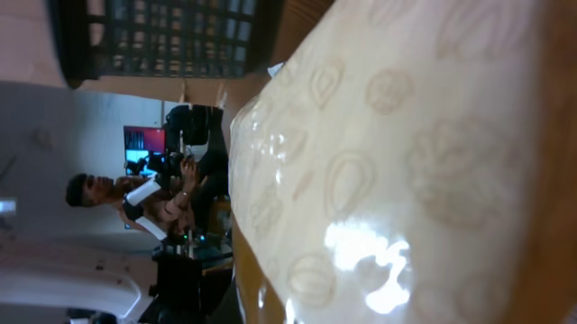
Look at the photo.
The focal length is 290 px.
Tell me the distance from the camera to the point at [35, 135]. 2.80 meters
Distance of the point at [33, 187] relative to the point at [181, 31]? 3.20 meters
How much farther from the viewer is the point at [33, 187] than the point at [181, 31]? 2.29 meters
